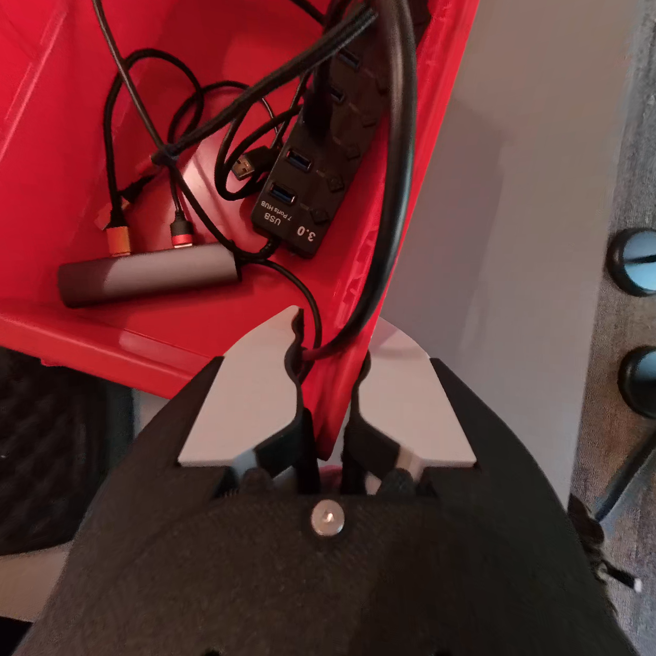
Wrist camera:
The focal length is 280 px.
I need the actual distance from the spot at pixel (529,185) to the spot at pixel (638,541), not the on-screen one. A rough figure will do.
The straight-line distance between the spot at pixel (529,185) and the spot at pixel (638,541) is 138 cm.
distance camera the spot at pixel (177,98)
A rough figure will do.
Relative to the camera, the spot at pixel (177,98) sits at a depth of 19 cm.
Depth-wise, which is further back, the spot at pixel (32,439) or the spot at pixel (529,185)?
Between the spot at pixel (529,185) and the spot at pixel (32,439), the one that lies farther from the camera is the spot at pixel (529,185).
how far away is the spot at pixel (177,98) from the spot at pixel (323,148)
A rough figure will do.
The distance separating the spot at pixel (323,148) and the spot at pixel (177,98) is roughly 12 cm.
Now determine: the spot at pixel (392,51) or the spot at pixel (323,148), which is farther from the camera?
Between the spot at pixel (323,148) and the spot at pixel (392,51), the one that lies farther from the camera is the spot at pixel (323,148).
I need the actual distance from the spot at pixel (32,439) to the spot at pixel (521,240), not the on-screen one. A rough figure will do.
The distance from the spot at pixel (32,439) to the spot at pixel (521,240) is 35 cm.
